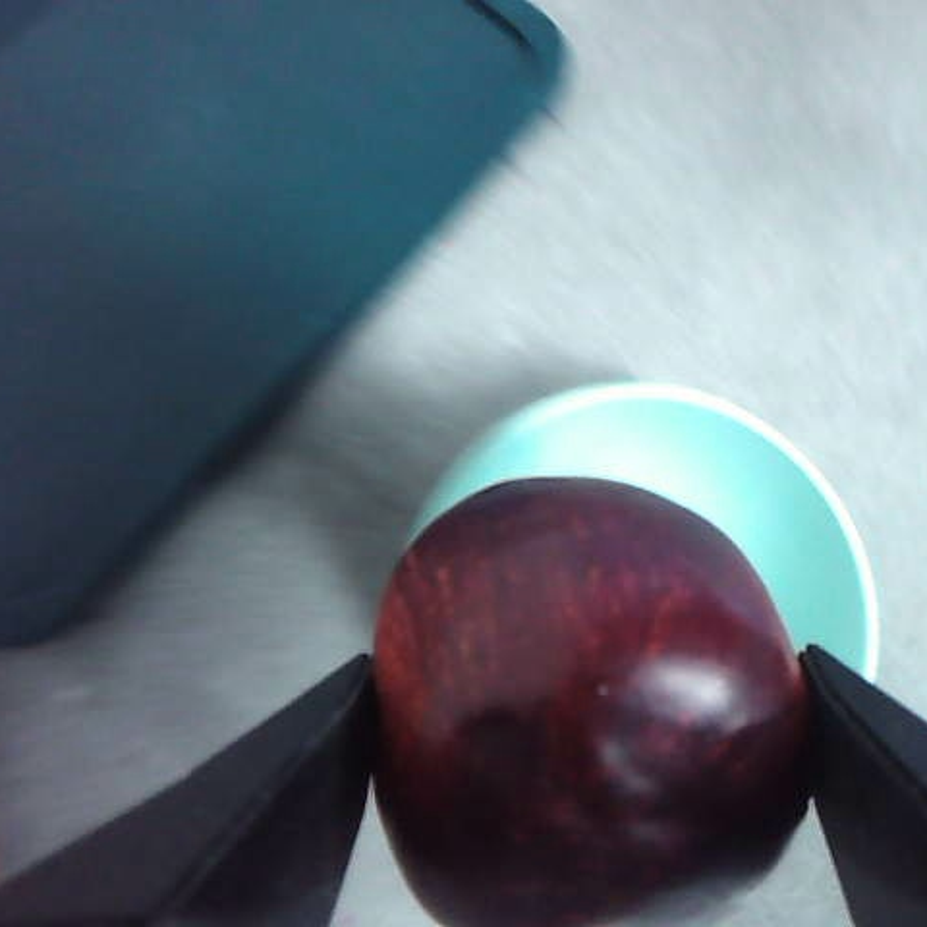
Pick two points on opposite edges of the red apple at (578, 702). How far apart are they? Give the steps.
Real span ≈ 5.4 cm
Endpoints: (381, 702), (806, 702)
Apparent span = 806 - 381 = 425 px
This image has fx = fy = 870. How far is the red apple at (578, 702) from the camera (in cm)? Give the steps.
Depth = focal length * real span / apparent span = 870 * 5.4 / 425 = 11.1 cm
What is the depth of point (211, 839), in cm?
7.9
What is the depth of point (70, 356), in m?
0.26
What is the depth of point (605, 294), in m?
0.30
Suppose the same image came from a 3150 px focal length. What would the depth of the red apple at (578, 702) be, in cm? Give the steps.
Depth = focal length * real span / apparent span = 3150 * 5.4 / 425 = 40.0 cm
